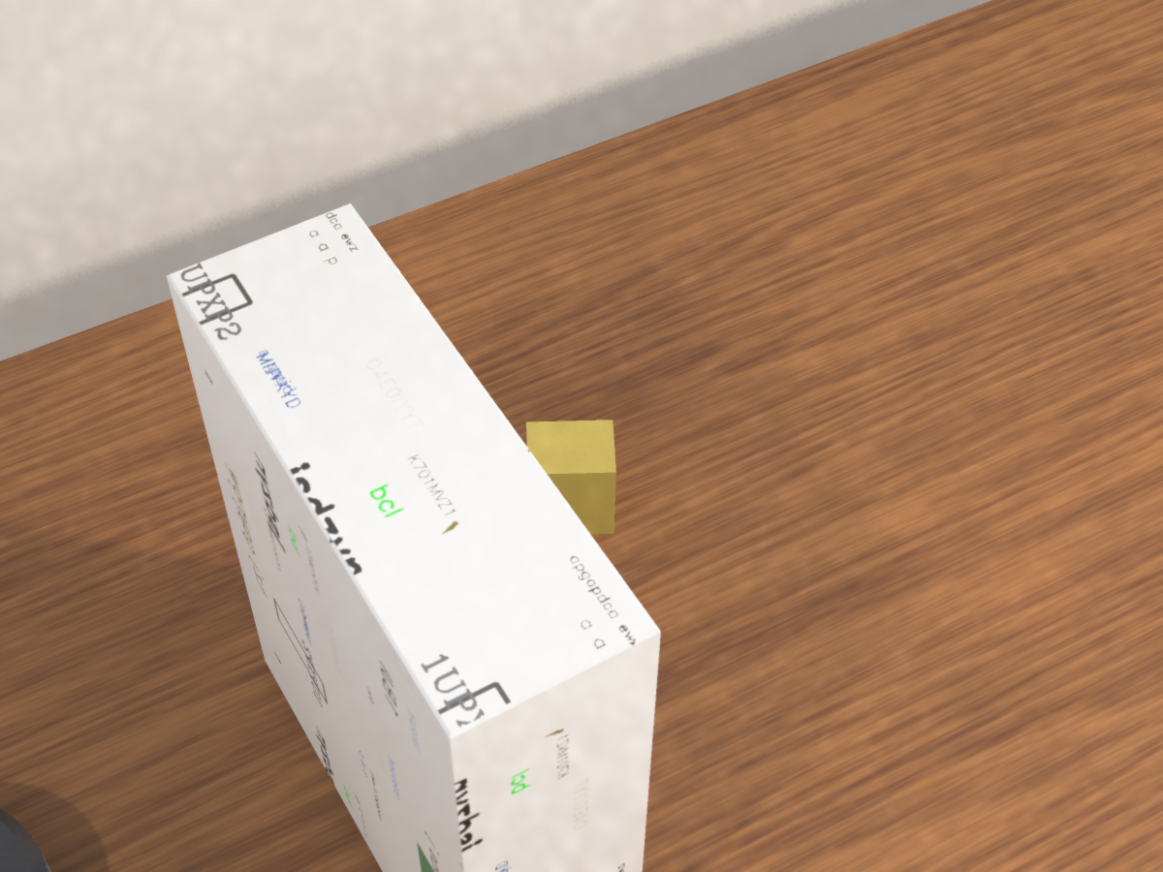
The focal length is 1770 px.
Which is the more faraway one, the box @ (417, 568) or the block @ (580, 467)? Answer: The block.
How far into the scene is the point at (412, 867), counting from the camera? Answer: Approx. 524 mm.
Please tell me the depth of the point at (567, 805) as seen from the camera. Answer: Approx. 453 mm.
